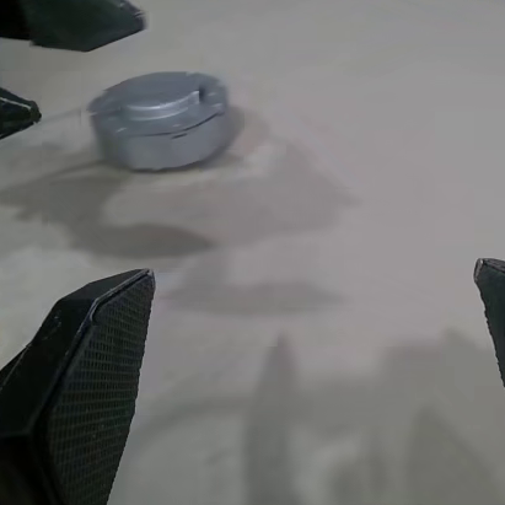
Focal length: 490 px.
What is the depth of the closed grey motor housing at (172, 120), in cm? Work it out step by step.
Real size ≈ 8.2 cm
Edge pixels: (93, 129), (227, 114)
Size in pixels = √((227 − 93)² + (129 − 114)²) = 135 px
Distance = focal length × real size ÷ size in pixels = 490 × 8.2 ÷ 135 = 29.8 cm
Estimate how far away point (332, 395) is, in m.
0.186
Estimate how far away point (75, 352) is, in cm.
6.8
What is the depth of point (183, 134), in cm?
28.8
